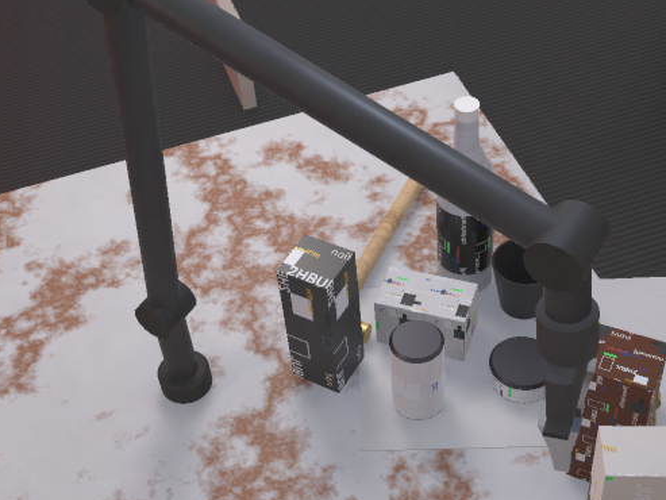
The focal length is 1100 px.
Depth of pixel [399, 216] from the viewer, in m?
1.60
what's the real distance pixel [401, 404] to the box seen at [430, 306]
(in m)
0.13
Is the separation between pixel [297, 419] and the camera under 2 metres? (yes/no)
Yes
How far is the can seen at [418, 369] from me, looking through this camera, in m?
1.30
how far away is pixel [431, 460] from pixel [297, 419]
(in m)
0.18
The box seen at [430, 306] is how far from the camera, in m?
1.40
